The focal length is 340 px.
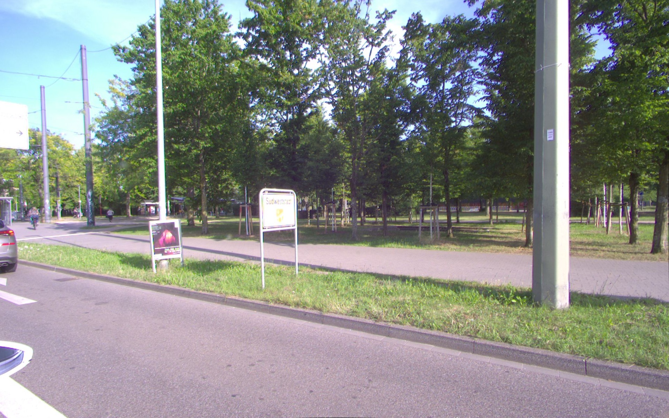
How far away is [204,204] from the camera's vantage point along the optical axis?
59.0 feet

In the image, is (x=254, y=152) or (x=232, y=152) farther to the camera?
(x=232, y=152)

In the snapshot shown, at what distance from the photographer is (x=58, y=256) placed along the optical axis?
35.9 feet

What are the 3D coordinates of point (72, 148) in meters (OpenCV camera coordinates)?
(-32.96, -8.13, 42.97)

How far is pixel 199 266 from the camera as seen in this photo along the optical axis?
27.2ft

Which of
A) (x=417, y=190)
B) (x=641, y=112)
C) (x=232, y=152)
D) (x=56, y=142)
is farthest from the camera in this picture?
(x=56, y=142)

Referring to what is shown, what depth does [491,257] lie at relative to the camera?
28.1 feet

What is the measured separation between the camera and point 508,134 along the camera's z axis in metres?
9.48

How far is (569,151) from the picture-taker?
14.9ft

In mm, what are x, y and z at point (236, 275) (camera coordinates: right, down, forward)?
(-2067, 1205, 7144)

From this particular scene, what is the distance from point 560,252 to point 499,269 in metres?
2.73

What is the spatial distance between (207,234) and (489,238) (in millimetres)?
13473

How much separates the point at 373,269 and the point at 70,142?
2063 inches

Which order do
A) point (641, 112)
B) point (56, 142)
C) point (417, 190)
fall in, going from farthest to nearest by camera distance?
point (56, 142) > point (417, 190) > point (641, 112)

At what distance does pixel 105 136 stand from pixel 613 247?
83.7 ft

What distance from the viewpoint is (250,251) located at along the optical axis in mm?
10639

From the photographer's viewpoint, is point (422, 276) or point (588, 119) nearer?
point (422, 276)

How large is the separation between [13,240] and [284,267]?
23.9 ft

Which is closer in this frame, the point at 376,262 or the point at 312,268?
the point at 312,268

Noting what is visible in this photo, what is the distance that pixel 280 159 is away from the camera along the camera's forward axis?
1423 centimetres

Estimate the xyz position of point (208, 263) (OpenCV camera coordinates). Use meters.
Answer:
(-3.14, 1.15, 8.52)

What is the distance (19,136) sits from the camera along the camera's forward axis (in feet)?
50.5

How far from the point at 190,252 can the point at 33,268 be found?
414 cm
